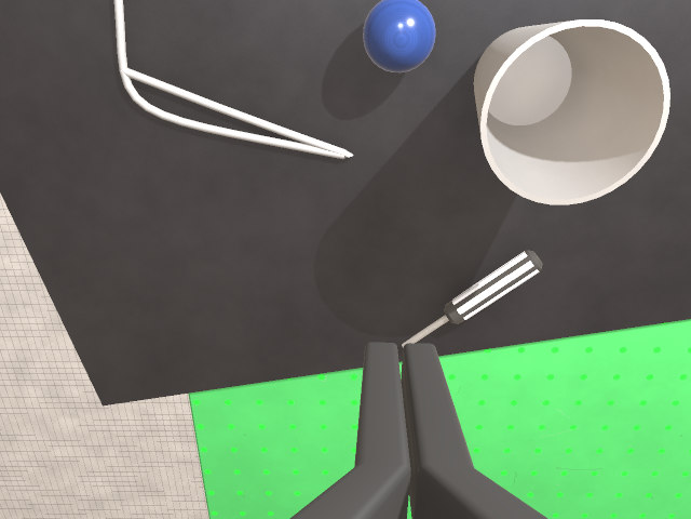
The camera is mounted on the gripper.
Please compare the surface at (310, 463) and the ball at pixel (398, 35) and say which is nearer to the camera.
ball at pixel (398, 35)
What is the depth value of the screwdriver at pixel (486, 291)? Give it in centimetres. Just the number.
44.0
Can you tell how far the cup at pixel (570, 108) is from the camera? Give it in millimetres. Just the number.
379
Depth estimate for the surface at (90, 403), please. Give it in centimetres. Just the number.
150.1
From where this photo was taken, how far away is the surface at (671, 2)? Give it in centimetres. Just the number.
36.6
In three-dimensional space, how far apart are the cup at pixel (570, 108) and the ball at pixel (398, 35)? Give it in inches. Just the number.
4.8
